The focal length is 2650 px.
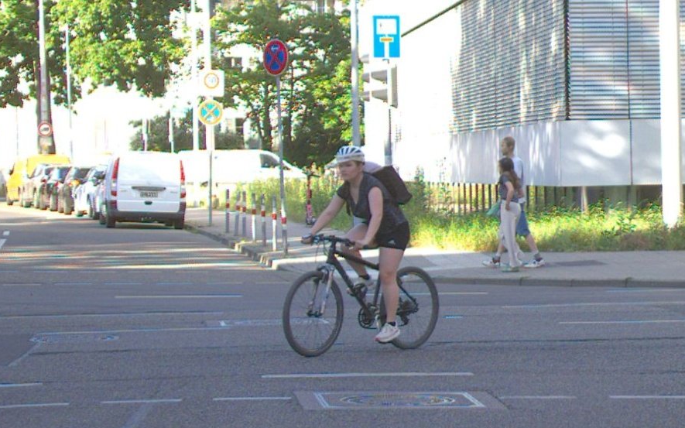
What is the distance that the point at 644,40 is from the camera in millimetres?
46933

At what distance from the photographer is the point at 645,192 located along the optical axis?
4780cm

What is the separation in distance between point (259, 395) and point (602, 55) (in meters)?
30.4

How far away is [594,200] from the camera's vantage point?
48.0m

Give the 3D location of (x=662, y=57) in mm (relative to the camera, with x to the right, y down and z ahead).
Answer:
(5684, -2760, 46921)

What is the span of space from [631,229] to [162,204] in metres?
24.2

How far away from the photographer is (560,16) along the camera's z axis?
50.4 m

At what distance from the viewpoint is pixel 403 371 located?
19.0 meters

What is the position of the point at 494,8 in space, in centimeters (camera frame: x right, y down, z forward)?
(349, -469, 6090)

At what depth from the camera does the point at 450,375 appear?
1861 cm

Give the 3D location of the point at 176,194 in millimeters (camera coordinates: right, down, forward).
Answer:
(-3937, -453, 63139)

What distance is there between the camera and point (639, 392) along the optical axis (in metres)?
17.3

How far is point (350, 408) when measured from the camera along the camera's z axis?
16.2 metres

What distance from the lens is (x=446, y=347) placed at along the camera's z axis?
21.3 metres
